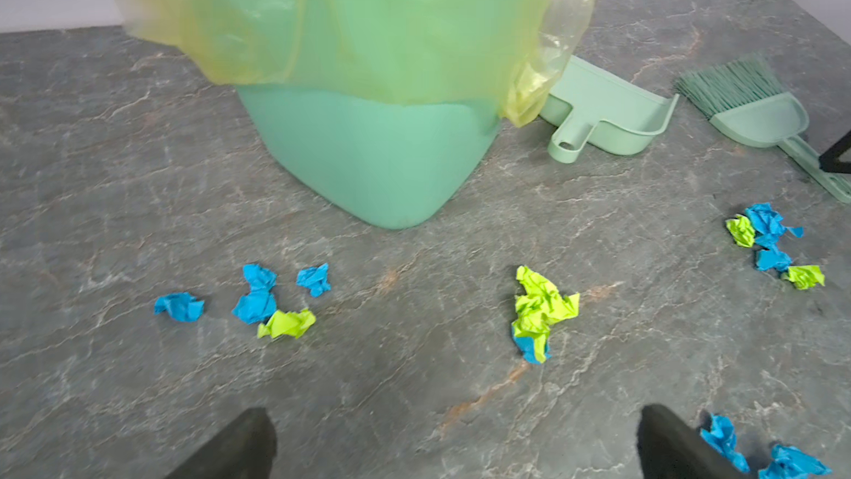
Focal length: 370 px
To aim at the dustpan at 600,122, where should the TCP go, across and up or down?
5.9 in right, then 0.3 in up.

Along the line the hand is pointing, how far ahead of the fingertips does the dustpan at 600,122 lie?
About 11.4 in.

